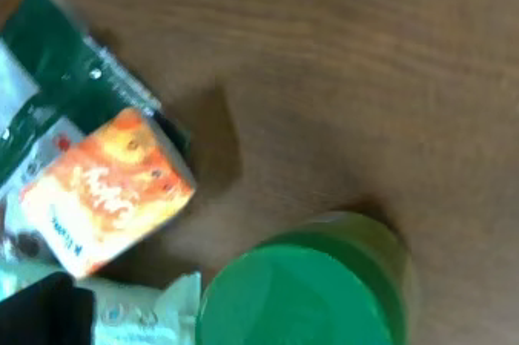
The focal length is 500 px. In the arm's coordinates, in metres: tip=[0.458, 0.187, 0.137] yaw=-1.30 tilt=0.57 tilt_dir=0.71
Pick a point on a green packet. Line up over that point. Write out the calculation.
Green packet: at (48, 86)
Where the gripper would land: (367, 246)
Offset right in the picture ≈ -0.189 m
Offset up in the picture ≈ 0.070 m
Picture right, in the arm's axes = (cos(yaw), sin(yaw)) = (cos(-1.30), sin(-1.30)) = (0.267, -0.964)
Picture up, in the arm's axes = (-sin(yaw), cos(yaw)) = (0.964, 0.267)
Move = offset right × picture right + offset up × picture up = -0.189 × (0.267, -0.964) + 0.070 × (0.964, 0.267) = (0.017, 0.201) m
New position = tip + move = (0.458, 0.187) + (0.017, 0.201) = (0.475, 0.388) m
Distance to move = √(0.017² + 0.201²) = 0.202 m
Lined up already (within 0.02 m)? 0.202 ≥ 0.02, so no
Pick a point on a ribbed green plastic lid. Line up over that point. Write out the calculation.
Ribbed green plastic lid: at (301, 318)
Where the gripper would land: (367, 246)
Offset right in the picture ≈ -0.018 m
Offset up in the picture ≈ -0.020 m
Picture right, in the arm's axes = (cos(yaw), sin(yaw)) = (cos(-1.30), sin(-1.30)) = (0.267, -0.964)
Picture up, in the arm's axes = (-sin(yaw), cos(yaw)) = (0.964, 0.267)
Move = offset right × picture right + offset up × picture up = -0.018 × (0.267, -0.964) + (-0.020) × (0.964, 0.267) = (-0.024, 0.012) m
New position = tip + move = (0.458, 0.187) + (-0.024, 0.012) = (0.434, 0.199) m
Distance to move = √((-0.024)² + 0.012²) = 0.027 m
Lined up already (within 0.02 m)? 0.027 ≥ 0.02, so no
